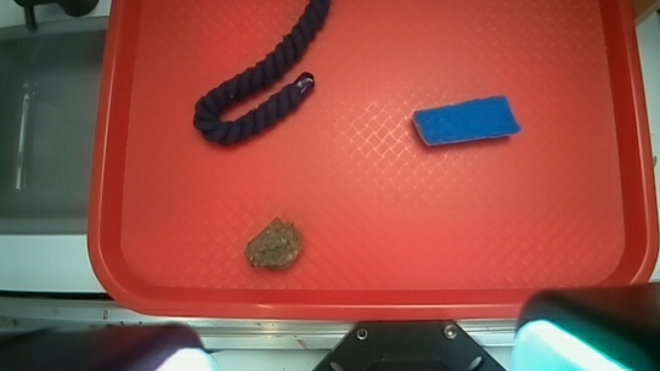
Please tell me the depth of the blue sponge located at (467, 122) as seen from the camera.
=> about 0.29 m
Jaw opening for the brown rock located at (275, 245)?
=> about 0.04 m
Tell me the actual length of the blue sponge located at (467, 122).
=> about 0.07 m
